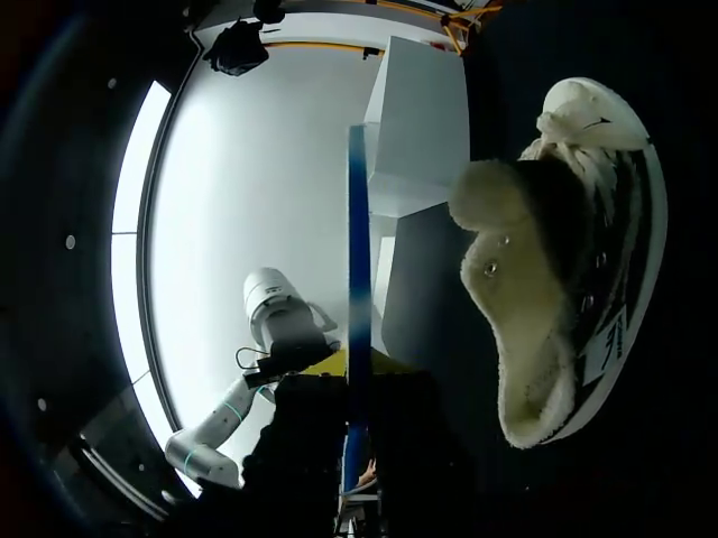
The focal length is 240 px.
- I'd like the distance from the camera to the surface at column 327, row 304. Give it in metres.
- 1.574 metres.
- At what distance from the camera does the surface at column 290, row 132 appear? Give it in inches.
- 53.9 inches.
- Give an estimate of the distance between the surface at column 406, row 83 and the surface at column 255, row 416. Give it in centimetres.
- 205.8 centimetres.
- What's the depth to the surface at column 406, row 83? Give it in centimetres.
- 27.2 centimetres.
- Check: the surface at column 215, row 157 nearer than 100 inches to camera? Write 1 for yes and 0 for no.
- 1
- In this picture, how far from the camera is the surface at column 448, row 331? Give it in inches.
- 12.7 inches.
